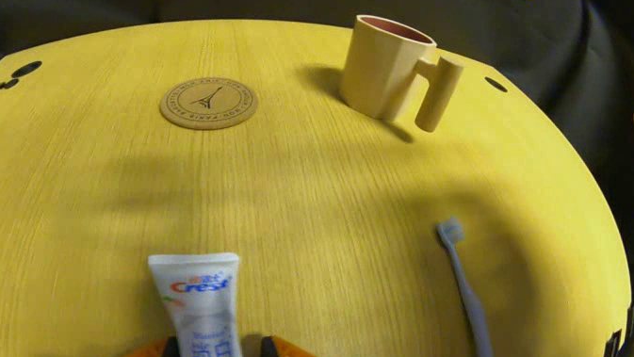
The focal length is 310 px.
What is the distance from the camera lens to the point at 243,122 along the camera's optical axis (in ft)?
0.831

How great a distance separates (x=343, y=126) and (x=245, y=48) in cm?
20.1

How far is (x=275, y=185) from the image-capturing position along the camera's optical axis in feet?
0.695

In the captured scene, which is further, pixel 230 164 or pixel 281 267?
pixel 230 164

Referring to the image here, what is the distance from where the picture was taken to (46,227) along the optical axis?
5.53 inches

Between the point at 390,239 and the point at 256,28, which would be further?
the point at 256,28

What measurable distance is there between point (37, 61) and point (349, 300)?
551 mm

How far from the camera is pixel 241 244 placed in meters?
0.173

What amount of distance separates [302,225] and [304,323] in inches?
2.79

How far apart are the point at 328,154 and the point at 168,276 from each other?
0.165 m

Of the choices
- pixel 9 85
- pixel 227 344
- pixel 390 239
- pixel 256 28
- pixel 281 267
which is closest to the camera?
pixel 227 344

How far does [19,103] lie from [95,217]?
255 millimetres

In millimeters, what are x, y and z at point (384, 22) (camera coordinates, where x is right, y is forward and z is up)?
(88, 287, 193)

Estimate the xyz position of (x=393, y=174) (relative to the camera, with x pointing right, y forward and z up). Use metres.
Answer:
(0.064, 0.248, 0.005)

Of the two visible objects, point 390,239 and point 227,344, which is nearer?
point 227,344

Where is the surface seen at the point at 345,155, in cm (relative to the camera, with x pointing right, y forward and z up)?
(2.4, 25.0, 2.1)

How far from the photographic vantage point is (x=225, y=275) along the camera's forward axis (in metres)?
0.131

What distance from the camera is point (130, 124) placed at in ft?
0.739

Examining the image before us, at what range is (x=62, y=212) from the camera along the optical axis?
0.499 feet

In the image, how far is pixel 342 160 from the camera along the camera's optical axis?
0.805 ft

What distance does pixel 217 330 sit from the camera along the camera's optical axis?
0.370ft

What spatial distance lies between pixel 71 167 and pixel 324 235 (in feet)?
0.668

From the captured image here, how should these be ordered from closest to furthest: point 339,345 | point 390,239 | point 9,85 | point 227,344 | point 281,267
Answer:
point 227,344
point 339,345
point 281,267
point 390,239
point 9,85
